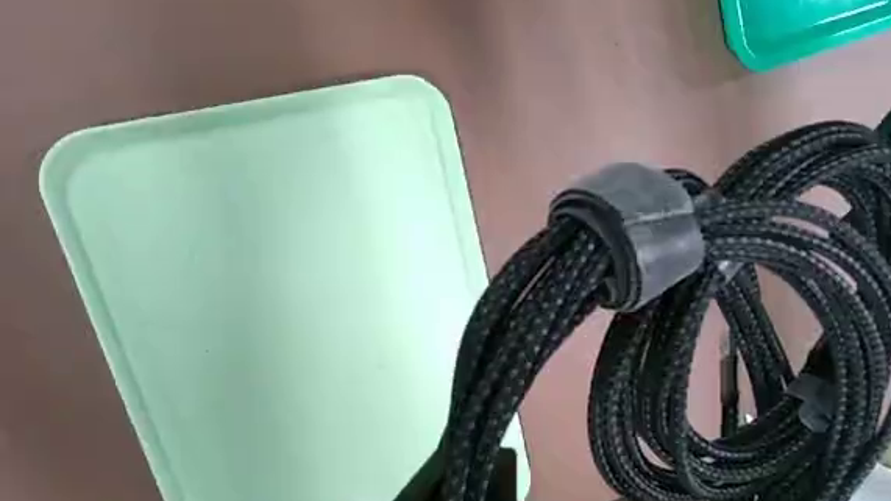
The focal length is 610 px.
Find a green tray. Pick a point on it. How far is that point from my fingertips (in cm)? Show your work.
Where the fingertips would meet: at (470, 479), depth ≈ 15.6 cm
Green tray: at (275, 255), depth ≈ 42.6 cm
Forward = object depth - fingertip depth = 42.6 - 15.6 = 27.0 cm
Right of the fingertips ≈ -15.2 cm
Down from the fingertips ≈ -7.1 cm
Straight-line distance = √(forward² + right² + down²) = √(27.0² + (-15.2)² + (-7.1)²) = 31.8 cm
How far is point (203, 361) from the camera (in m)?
0.415
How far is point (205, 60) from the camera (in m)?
0.391
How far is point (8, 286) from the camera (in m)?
0.362
